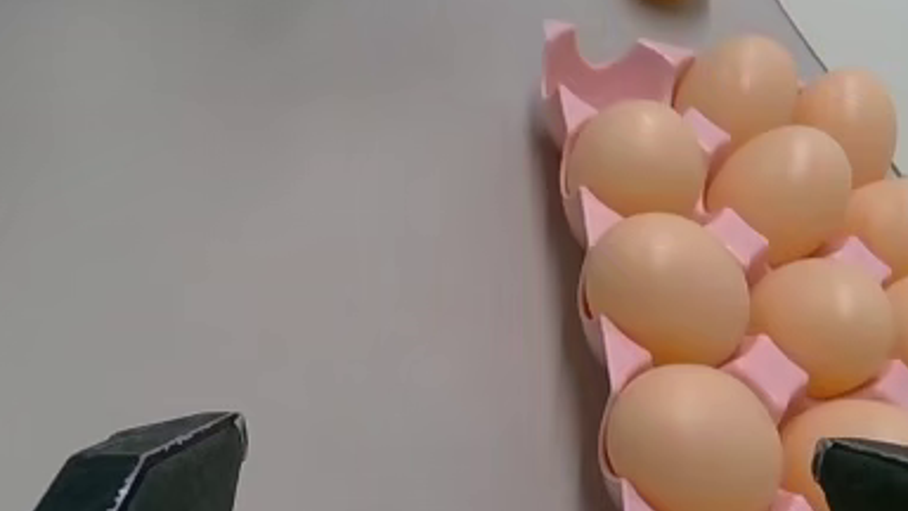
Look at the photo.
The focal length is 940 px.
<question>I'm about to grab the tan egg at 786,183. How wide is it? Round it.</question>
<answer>roughly 4 cm</answer>
